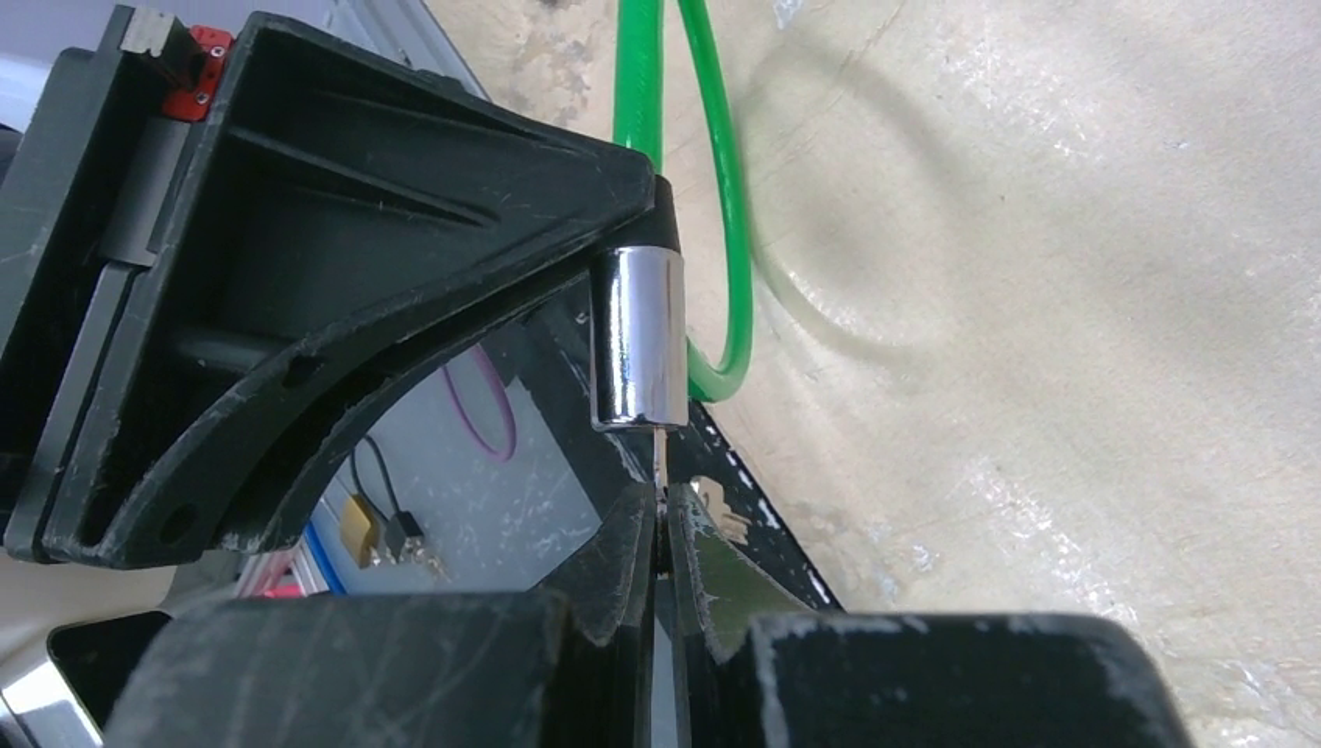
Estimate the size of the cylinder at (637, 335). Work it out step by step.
Real size ≈ 3.8 cm
Edge pixels: (635, 246), (640, 427)
Size in pixels = √((640 - 635)² + (427 - 246)²) = 181 px
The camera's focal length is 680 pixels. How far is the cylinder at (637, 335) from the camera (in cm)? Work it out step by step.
Distance = focal length × real size / size in pixels = 680 × 3.8 / 181 = 14.3 cm
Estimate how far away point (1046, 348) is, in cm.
28.0
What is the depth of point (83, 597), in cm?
13.3
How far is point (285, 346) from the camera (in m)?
0.119
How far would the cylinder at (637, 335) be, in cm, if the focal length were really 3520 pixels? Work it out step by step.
Distance = focal length × real size / size in pixels = 3520 × 3.8 / 181 = 73.9 cm
